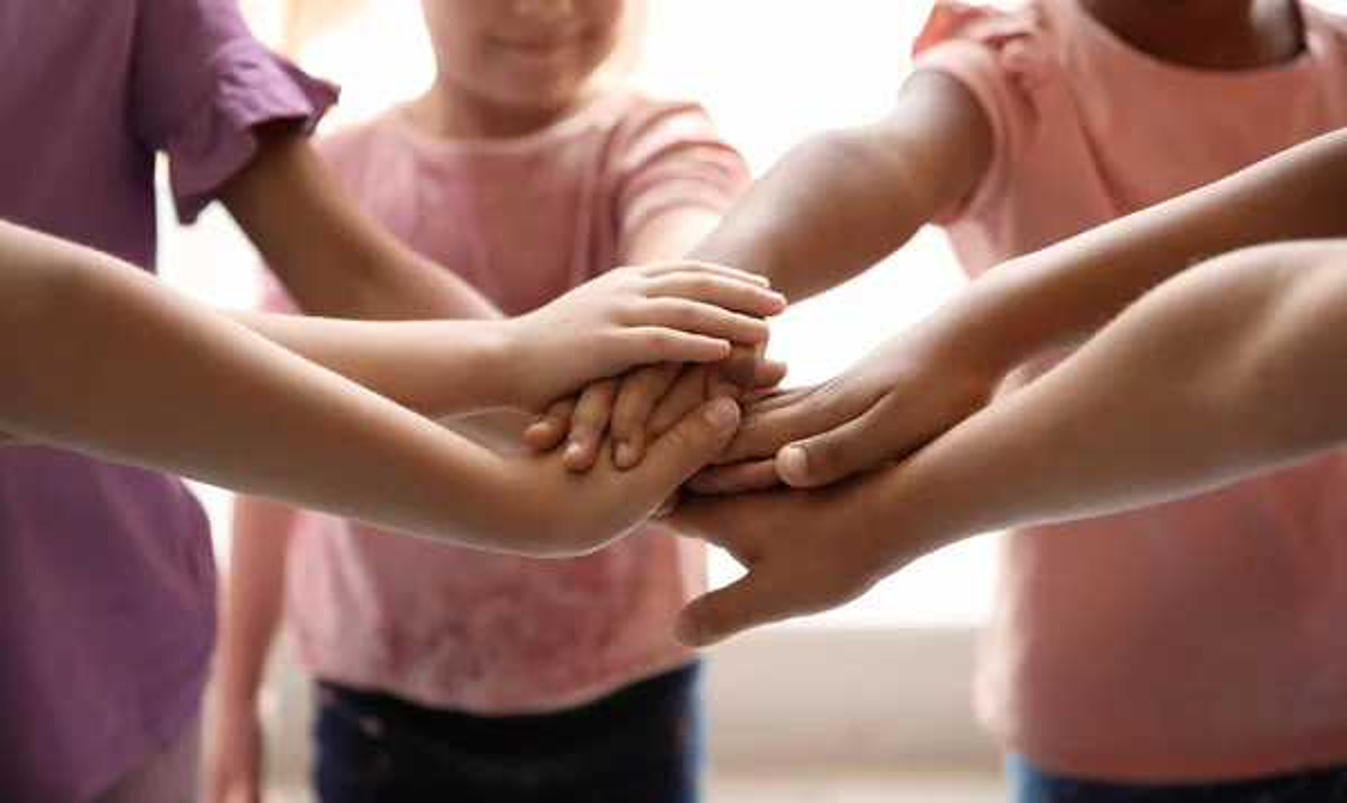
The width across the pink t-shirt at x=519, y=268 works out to 34 cm.
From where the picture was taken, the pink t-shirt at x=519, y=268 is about 162 cm away.
